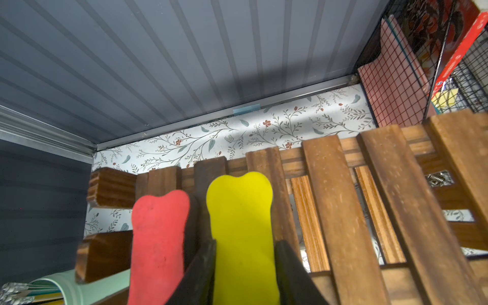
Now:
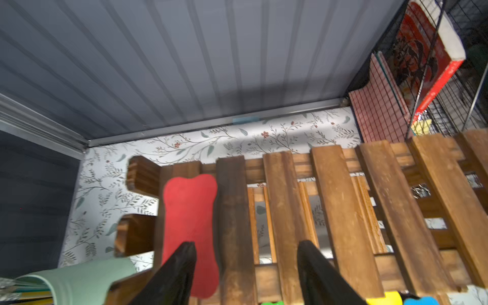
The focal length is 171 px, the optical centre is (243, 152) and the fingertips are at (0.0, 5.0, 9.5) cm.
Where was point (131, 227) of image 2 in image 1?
[92, 249]
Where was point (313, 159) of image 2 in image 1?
[304, 155]
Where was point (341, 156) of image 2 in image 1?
[338, 149]
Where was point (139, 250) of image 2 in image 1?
[111, 271]
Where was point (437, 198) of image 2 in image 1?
[465, 193]
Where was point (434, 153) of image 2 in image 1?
[461, 136]
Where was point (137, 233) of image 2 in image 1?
[105, 254]
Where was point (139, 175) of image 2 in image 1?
[104, 190]
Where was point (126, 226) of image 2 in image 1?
[87, 249]
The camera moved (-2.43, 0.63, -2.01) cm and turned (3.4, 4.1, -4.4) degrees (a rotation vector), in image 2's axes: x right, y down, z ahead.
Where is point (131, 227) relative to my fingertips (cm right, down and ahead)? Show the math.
In image 1: (92, 249)
Lens distortion: small
Corrected for the turn = (92, 249) rotated by (-3.4, -4.1, 4.4) degrees = (54, 257)
Parallax in x = 54 - 131 = -77 px
Pixels from centre = 54 - 243 = -189 px
Depth = (focal length * move right - pixels from centre * move ahead) / parallax = (171 * (-2.43) - (-189) * (-2.01)) / (-77) = (-415.53 - 379.89) / (-77) = -795.42 / (-77) = 10.3 cm
Right of the camera ≈ -6.8 cm
Down from the camera ≈ 4.2 cm
Offset = (right, down, depth) - fingertips = (-6.8, 4.2, 10.3) - (0.0, 5.0, 9.5) = (-6.8, -0.8, 0.8) cm
Between the fingers? no
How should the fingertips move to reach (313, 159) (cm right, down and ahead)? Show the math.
In image 1: (304, 155)
Lens distortion: small
Corrected for the turn = (304, 155) rotated by (-3.4, -4.1, 4.4) degrees = (290, 169)
Parallax in x = 290 - 313 = -23 px
Pixels from centre = 290 - 243 = 47 px
Depth = (focal length * move right - pixels from centre * move ahead) / parallax = (171 * (-2.43) - 47 * (-2.01)) / (-23) = (-415.53 - (-94.47)) / (-23) = -321.06 / (-23) = 14.0 cm
Right of the camera = (x - centre x) * depth / focal length = (313 - 243) * 14.0 / 171 = 5.7 cm
Down from the camera = (y - centre y) * depth / focal length = (159 - 152) * 14.0 / 171 = 0.6 cm
Offset = (right, down, depth) - fingertips = (5.7, 0.6, 14.0) - (0.0, 5.0, 9.5) = (5.7, -4.4, 4.5) cm
Between the fingers? no
